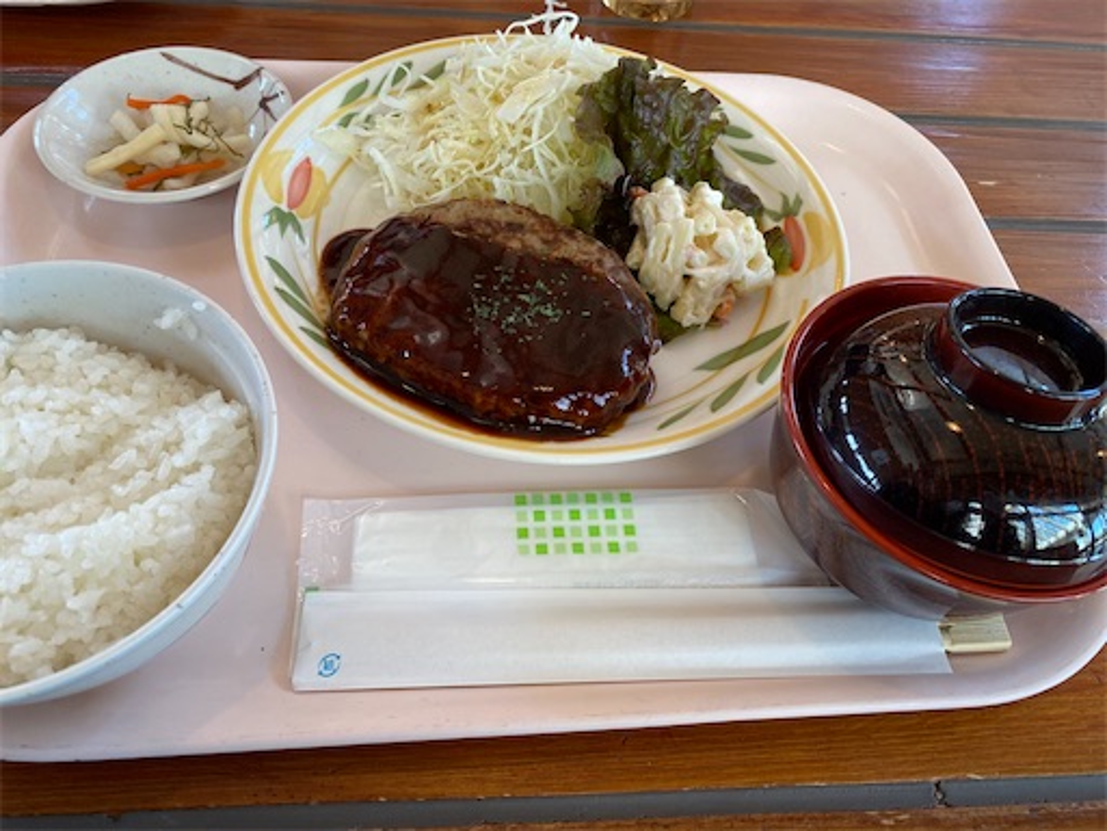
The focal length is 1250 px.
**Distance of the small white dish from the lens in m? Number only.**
0.527

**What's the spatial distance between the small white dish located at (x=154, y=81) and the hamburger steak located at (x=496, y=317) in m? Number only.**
0.201

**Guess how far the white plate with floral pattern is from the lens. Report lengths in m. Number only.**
0.475

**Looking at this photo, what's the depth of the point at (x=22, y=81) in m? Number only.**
0.548

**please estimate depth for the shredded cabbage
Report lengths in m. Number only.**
0.524

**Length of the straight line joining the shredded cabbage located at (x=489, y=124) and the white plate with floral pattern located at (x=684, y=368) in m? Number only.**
0.139

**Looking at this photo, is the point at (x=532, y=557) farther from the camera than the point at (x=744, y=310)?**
nope

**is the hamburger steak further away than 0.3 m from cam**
yep

